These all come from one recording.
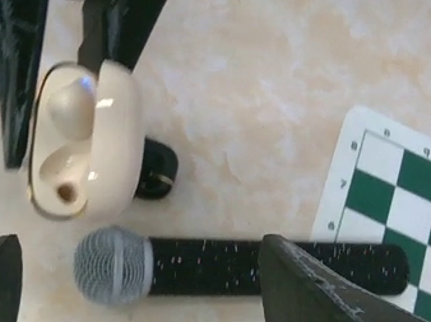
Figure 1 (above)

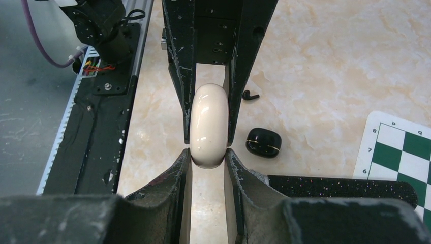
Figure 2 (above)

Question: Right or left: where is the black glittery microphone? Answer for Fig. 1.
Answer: left

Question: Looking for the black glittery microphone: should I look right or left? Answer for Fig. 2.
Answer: right

